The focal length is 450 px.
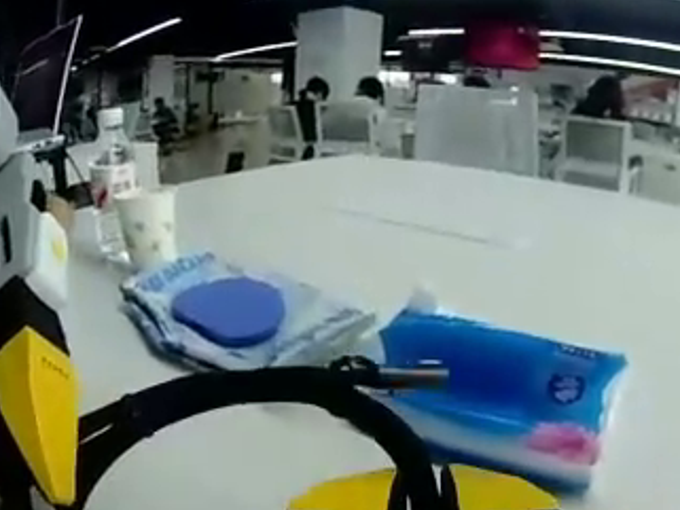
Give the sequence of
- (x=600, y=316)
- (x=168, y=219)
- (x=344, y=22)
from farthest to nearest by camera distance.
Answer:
(x=344, y=22) > (x=168, y=219) > (x=600, y=316)

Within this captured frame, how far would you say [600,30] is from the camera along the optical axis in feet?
13.338

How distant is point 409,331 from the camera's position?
0.238 meters

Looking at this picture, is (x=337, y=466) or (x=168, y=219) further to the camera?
(x=168, y=219)

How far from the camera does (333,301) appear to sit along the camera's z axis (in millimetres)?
344

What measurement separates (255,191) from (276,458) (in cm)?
70.3

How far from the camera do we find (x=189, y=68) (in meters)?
5.109

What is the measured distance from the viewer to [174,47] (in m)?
4.993

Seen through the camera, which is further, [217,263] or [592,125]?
[592,125]

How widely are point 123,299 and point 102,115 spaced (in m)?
0.224

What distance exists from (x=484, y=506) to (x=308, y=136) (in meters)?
3.591

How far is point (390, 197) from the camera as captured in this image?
30.87 inches

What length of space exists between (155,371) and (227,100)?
5.355m

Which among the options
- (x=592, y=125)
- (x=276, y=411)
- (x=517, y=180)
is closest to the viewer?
(x=276, y=411)

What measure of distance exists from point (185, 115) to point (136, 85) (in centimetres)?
82.9

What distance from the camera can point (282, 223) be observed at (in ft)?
2.114

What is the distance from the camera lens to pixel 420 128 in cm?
161.3

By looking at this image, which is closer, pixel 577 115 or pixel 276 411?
pixel 276 411

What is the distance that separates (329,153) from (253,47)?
9.412 ft

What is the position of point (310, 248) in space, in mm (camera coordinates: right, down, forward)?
(-35, -8, 534)

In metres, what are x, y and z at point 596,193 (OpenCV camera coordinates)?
(0.567, -0.144, 0.882)

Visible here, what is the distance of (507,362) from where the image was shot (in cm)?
20.9

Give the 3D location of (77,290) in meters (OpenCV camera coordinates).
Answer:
(-0.285, 0.035, 0.423)
